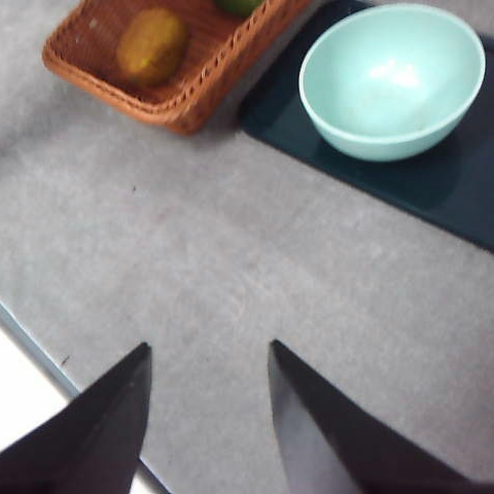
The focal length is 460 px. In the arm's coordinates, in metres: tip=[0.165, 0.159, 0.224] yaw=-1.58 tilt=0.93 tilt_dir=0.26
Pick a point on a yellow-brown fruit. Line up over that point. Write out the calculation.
Yellow-brown fruit: pixel (150, 45)
Spot straight below the gripper: (316, 444)
Error right in the image ≈ -0.100 m
Error up in the image ≈ 0.319 m
Image right, in the arm's axes = (cos(yaw), sin(yaw)) = (cos(-1.58), sin(-1.58)) = (-0.009, -1.000)
Image up, in the arm's axes = (-sin(yaw), cos(yaw)) = (1.000, -0.009)
Move = error right · image right + error up · image up = -0.100 · (-0.009, -1.000) + 0.319 · (1.000, -0.009) = (0.320, 0.097) m
Target = tip + move = (0.165, 0.159) + (0.320, 0.097) = (0.485, 0.256) m
Distance to move = √(0.320² + 0.097²) = 0.334 m
Lined up to begin with (within 0.02 m)? 0.334 ≥ 0.02, so no
